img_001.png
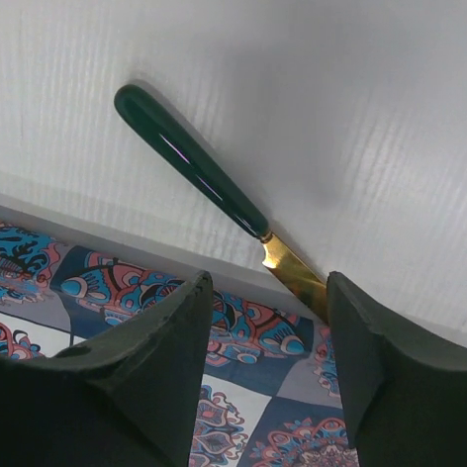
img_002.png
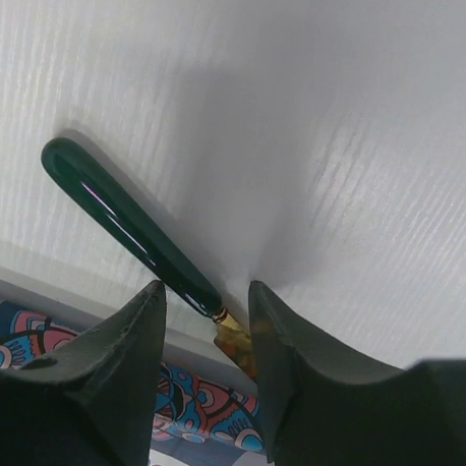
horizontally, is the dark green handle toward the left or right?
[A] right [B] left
[B]
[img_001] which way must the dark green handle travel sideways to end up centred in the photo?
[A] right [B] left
[A]
